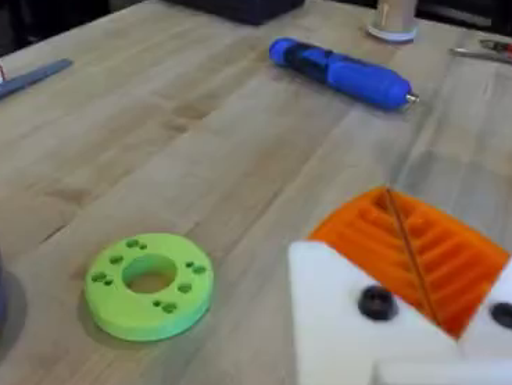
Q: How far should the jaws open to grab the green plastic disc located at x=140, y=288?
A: I'd put it at 86 mm.
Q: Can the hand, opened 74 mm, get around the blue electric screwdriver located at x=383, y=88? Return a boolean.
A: True
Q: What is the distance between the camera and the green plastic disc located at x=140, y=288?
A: 365 mm or so.
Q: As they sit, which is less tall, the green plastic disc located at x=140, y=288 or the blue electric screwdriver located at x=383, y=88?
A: The green plastic disc is less tall.
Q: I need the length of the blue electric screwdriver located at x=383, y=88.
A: 208 mm, roughly.
